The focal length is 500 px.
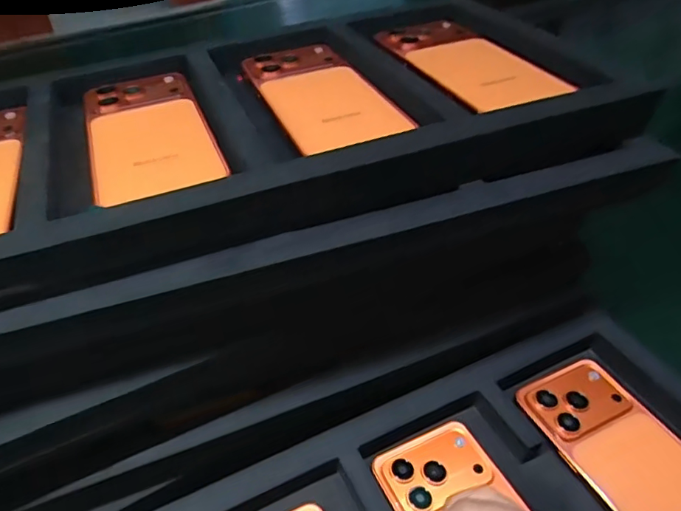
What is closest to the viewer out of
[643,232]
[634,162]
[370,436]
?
[634,162]

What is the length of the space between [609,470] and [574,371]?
76mm

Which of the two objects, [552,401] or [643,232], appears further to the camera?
[643,232]

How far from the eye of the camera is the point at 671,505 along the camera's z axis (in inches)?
12.80

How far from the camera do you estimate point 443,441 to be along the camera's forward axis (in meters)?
0.351

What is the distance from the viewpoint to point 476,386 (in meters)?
0.377

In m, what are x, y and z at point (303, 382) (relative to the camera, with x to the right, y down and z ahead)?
(-0.029, 0.096, 0.376)

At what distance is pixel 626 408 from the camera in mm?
373

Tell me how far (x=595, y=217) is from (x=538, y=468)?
370 mm

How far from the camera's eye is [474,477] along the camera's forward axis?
336 millimetres

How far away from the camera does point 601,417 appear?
1.203 ft

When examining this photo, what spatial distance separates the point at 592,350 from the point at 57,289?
39.2 centimetres

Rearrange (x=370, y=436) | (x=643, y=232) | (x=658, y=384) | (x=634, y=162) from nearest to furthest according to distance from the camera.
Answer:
(x=634, y=162) < (x=370, y=436) < (x=658, y=384) < (x=643, y=232)

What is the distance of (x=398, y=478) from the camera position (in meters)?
0.332

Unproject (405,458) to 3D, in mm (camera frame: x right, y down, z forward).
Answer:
(42, 137, 341)

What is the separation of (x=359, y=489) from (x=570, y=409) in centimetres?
16.5

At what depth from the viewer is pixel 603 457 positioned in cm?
34.6

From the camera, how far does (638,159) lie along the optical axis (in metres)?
0.308

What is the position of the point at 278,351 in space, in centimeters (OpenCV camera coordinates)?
(-4.9, 7.3, 37.8)

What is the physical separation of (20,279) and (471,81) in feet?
0.998

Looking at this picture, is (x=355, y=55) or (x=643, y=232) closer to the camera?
(x=355, y=55)

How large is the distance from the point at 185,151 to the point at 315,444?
215 mm
